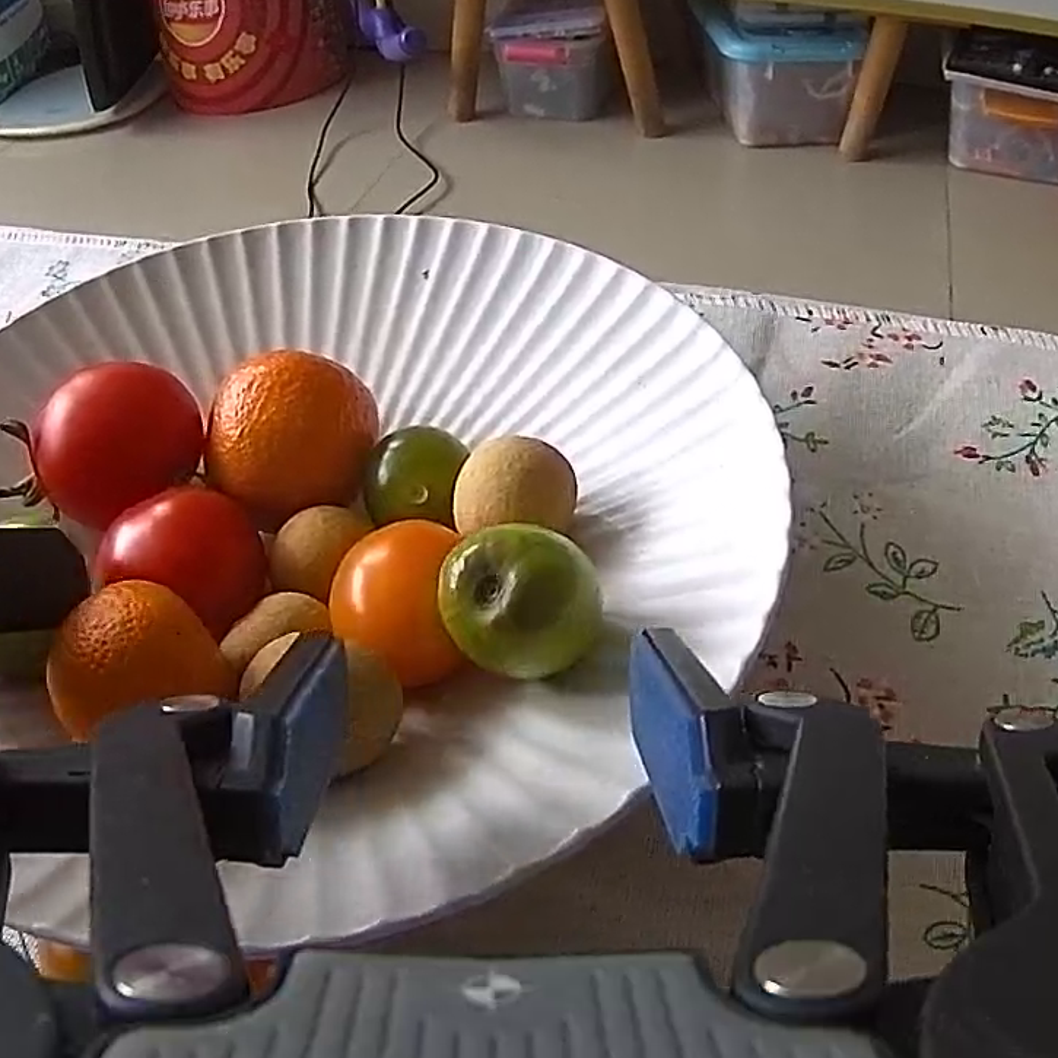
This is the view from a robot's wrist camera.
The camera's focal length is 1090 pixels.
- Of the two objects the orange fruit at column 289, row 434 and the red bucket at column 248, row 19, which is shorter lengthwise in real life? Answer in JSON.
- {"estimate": "orange fruit"}
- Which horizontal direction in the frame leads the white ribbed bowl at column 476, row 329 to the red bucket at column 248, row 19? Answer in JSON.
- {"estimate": "left"}
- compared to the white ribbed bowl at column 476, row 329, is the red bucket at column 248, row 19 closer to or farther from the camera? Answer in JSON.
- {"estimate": "farther"}
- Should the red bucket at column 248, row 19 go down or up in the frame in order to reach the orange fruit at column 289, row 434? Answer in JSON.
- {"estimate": "down"}
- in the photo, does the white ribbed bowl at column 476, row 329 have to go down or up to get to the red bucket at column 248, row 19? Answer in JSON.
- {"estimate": "up"}
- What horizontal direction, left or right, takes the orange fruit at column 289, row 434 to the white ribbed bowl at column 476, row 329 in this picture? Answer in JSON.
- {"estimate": "right"}
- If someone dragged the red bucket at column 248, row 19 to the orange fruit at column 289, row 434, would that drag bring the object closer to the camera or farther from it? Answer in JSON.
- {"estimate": "closer"}
